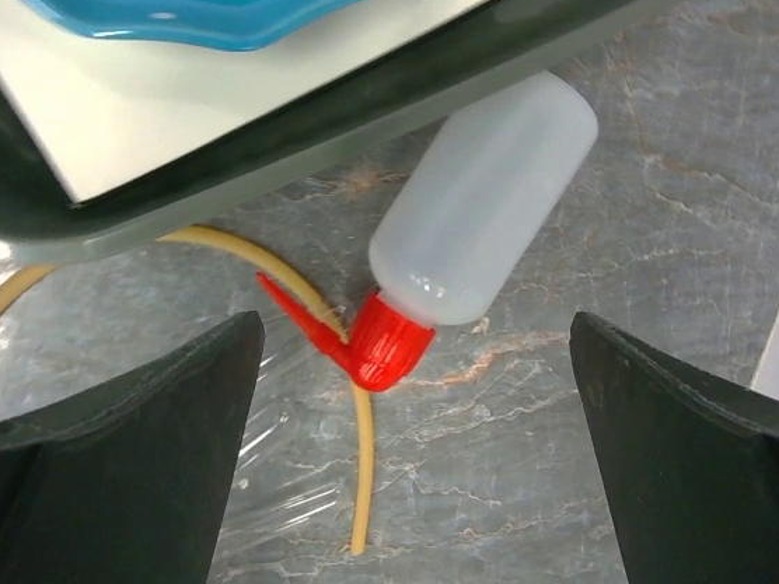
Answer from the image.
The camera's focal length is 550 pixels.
Operator: Would the hand remain short of the bottle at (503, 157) following a 20 centimeters forward move along its axis?
Robot: no
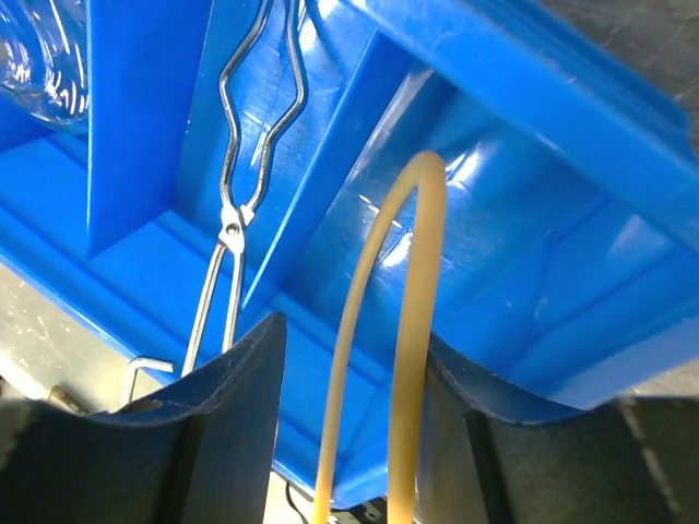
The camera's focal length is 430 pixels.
Operator: Would the hand remain short of the bottle following a 4 centimeters forward move along its axis?
Robot: yes
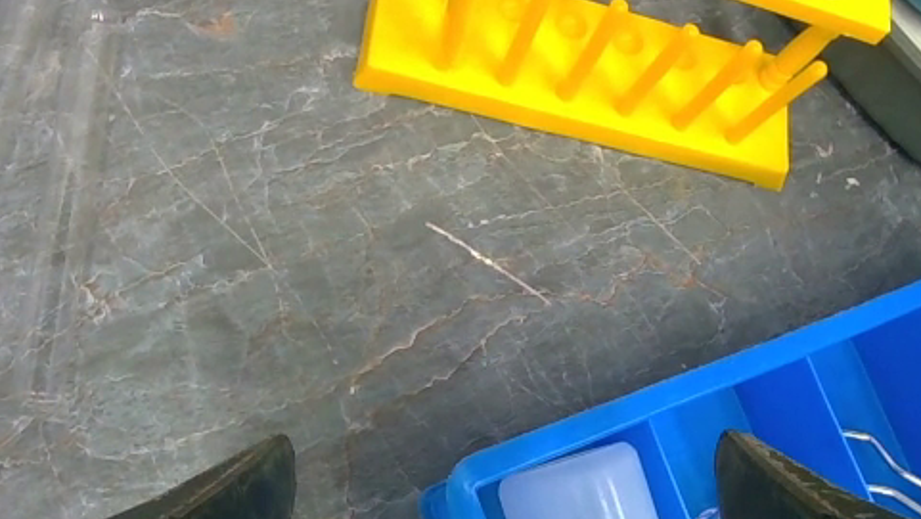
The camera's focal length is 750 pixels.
Operator: Would the hand remain short of the yellow rack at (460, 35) following a 40 centimeters forward move along its axis?
Robot: no
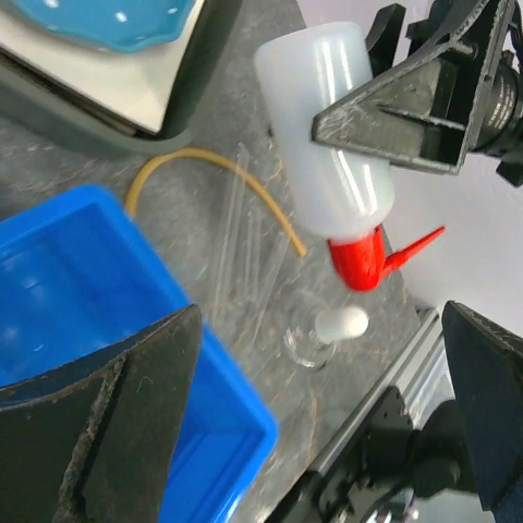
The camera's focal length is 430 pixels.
Operator: Would the hand remain short of the bottle at (312, 65) following a 30 centimeters forward move along its axis?
Robot: no
